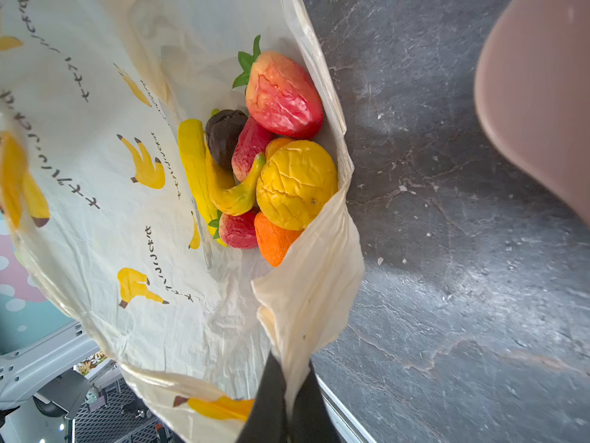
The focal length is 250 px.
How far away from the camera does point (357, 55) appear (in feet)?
0.575

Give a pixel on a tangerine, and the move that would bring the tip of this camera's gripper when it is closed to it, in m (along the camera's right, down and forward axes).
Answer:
[296, 184], offset (0.002, -0.074, 0.087)

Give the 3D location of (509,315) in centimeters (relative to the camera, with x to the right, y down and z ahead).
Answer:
(11.5, 4.7, 13.6)

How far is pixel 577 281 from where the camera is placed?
0.375 ft

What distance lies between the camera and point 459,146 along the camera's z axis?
5.47 inches

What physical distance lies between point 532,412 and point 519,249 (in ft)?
0.273

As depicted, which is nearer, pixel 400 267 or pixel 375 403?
pixel 400 267

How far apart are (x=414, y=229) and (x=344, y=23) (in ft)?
0.478

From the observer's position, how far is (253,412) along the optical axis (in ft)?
0.226

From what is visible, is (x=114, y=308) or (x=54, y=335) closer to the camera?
(x=114, y=308)

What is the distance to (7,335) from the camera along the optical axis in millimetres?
577

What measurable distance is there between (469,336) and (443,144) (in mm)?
109

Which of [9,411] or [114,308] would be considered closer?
[114,308]

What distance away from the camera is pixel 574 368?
121 mm

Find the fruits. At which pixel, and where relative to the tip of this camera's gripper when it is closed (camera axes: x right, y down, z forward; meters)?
(271,165), offset (-0.017, -0.089, 0.094)

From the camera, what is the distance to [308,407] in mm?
70

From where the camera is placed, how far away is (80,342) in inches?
15.06

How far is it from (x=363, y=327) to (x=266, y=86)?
7.94 inches

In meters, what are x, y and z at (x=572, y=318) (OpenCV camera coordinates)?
(0.128, 0.042, 0.118)
